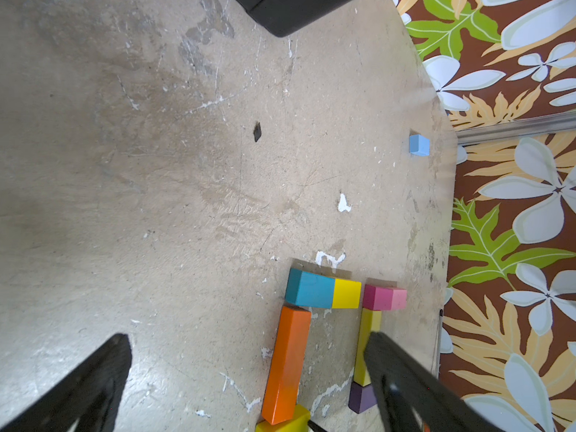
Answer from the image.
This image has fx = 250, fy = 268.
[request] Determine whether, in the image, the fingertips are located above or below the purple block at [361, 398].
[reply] Above
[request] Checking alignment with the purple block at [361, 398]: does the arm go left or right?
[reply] Right
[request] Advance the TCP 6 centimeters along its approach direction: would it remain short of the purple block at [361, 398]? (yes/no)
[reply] Yes
